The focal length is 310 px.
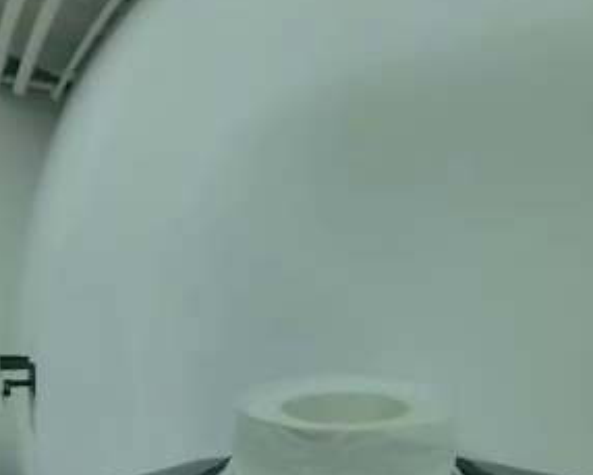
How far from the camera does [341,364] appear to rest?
14.0 centimetres

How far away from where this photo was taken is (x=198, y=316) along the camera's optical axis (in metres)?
0.224

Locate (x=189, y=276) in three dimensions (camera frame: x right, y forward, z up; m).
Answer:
(-0.084, 0.245, -0.029)

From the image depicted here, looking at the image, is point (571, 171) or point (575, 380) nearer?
point (575, 380)

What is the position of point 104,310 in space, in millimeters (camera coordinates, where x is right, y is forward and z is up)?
(-241, 363, -80)

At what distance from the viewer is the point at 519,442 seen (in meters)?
0.081

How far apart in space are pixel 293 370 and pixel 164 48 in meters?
0.588

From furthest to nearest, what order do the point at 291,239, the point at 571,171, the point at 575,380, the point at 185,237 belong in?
1. the point at 185,237
2. the point at 291,239
3. the point at 571,171
4. the point at 575,380

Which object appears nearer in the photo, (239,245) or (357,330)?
(357,330)

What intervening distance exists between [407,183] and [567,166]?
0.072 metres

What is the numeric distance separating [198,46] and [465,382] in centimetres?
47.9

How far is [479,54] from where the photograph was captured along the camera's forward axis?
144 mm

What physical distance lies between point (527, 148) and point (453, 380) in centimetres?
10.6

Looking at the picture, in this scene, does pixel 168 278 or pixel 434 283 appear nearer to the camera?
pixel 434 283

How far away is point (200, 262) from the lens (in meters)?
0.241

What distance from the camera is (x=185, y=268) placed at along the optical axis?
0.252 metres

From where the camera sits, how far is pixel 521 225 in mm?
108

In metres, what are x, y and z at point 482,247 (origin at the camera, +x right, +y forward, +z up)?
(0.076, 0.116, -0.002)

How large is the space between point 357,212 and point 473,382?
0.099 metres

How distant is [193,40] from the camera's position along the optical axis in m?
0.430

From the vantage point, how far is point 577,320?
83 millimetres

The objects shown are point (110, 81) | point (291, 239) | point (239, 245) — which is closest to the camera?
point (291, 239)

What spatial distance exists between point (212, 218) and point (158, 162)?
0.159 metres
